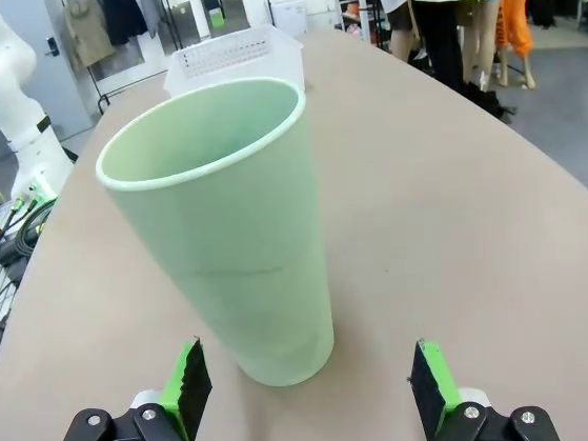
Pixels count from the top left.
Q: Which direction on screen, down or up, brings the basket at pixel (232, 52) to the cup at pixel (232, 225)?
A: Down
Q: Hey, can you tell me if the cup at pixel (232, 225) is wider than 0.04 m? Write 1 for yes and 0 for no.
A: 1
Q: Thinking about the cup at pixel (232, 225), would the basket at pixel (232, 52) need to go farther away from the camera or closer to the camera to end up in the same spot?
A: Closer
